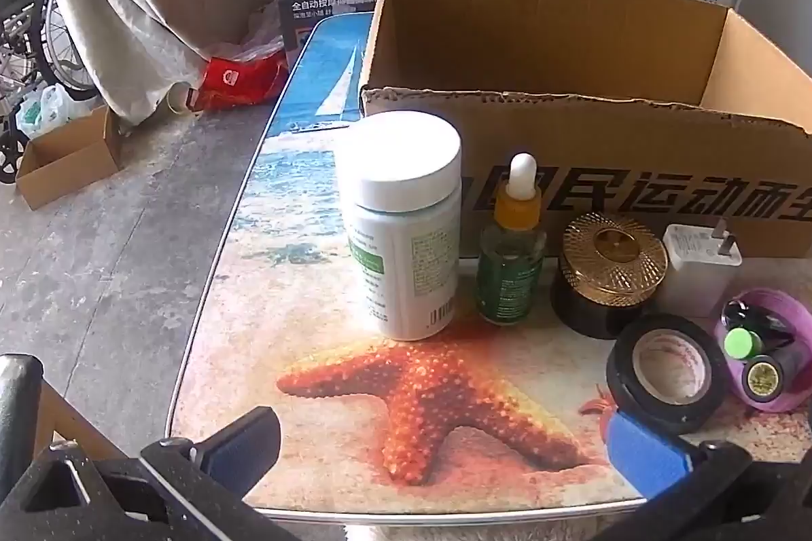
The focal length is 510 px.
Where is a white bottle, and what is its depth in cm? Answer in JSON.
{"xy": [396, 162], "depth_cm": 19.0}
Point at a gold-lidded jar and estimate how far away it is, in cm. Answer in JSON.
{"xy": [611, 267], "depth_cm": 24.0}
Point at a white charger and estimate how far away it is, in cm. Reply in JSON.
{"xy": [705, 257], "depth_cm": 24.2}
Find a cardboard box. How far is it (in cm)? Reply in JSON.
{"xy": [79, 153], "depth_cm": 103.0}
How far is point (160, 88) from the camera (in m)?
1.192
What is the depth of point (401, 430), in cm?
23.4
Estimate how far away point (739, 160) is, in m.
0.237
